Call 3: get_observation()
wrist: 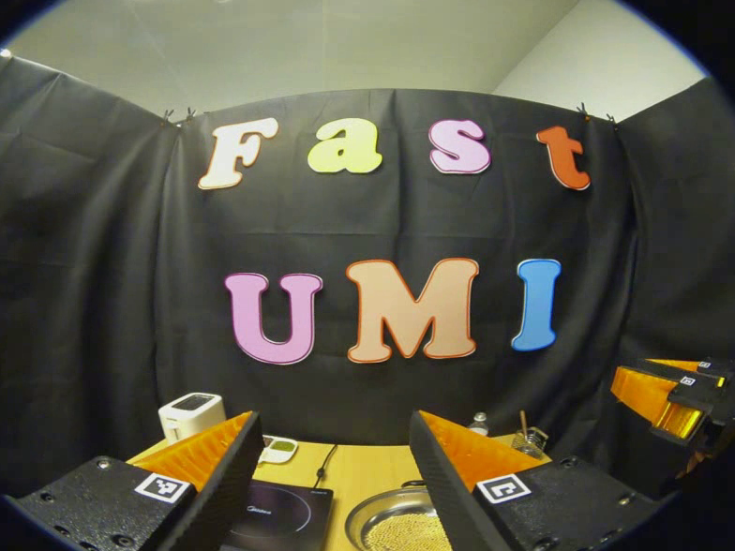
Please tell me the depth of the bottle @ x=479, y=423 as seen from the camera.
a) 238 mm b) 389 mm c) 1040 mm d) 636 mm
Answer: d
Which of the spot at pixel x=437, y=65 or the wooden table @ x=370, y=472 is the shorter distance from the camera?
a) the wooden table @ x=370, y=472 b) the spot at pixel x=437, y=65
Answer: a
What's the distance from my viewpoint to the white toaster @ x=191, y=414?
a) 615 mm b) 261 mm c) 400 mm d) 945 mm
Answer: a
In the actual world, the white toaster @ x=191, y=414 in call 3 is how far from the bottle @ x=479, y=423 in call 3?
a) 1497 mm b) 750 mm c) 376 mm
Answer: b
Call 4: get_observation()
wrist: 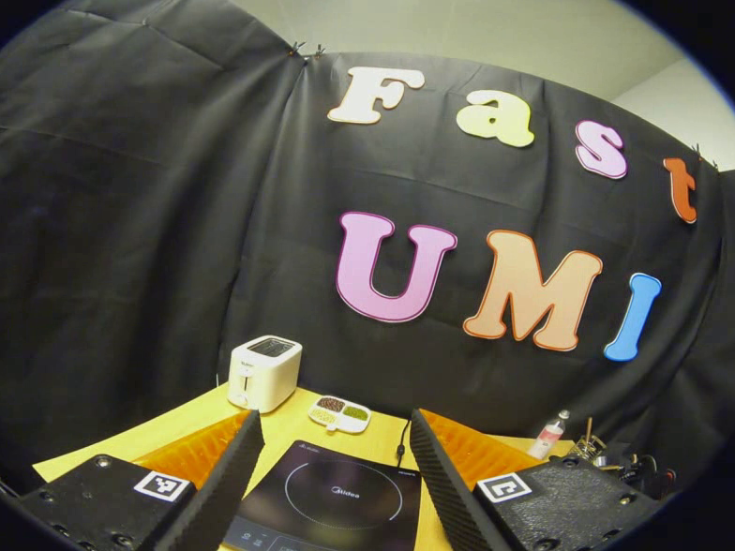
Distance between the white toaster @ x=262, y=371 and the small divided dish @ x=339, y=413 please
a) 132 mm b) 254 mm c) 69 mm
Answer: b
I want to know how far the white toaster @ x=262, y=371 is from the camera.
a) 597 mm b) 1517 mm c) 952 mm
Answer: a
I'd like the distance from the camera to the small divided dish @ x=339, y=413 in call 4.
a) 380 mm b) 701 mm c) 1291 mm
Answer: b
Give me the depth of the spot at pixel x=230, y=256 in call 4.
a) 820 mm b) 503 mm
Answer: a
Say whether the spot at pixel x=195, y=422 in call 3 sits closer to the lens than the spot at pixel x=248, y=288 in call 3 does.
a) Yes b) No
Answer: a
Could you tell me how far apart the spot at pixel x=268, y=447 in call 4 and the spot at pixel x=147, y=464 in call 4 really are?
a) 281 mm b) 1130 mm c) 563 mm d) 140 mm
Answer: c
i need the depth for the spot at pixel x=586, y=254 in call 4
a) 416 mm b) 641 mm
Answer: b
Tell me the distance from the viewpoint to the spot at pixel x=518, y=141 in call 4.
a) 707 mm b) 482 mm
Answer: a
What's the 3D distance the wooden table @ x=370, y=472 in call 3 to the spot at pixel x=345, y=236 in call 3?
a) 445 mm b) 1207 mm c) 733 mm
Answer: c
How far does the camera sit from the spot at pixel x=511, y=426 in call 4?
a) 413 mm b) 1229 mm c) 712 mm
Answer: c
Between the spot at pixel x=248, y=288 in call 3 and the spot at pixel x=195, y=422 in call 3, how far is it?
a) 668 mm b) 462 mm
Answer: b
